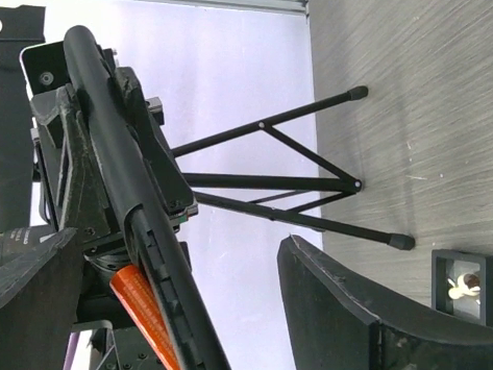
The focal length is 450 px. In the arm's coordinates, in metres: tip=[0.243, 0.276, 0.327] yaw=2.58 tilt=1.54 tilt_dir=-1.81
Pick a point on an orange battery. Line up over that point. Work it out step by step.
Orange battery: pixel (129, 284)
Where the gripper would land: right of the picture
Gap right in the picture ≈ 0.010 m, after correcting for the viewing angle (in raw pixels, the point is left of the landing spot)
Gap up in the picture ≈ -0.015 m
Picture right, in the arm's axes = (cos(yaw), sin(yaw)) = (cos(2.58), sin(2.58)) = (-0.846, 0.533)
Picture up, in the arm's axes = (-sin(yaw), cos(yaw)) = (-0.533, -0.846)
Move = gap right × picture right + gap up × picture up = 0.010 × (-0.846, 0.533) + (-0.015) × (-0.533, -0.846) = (0.000, 0.018) m
Target = tip + move = (0.243, 0.276) + (0.000, 0.018) = (0.243, 0.294) m
Length of the move = √(0.000² + 0.018²) = 0.018 m
Lined up before moving (within 0.02 m)? 0.018 < 0.02, so yes
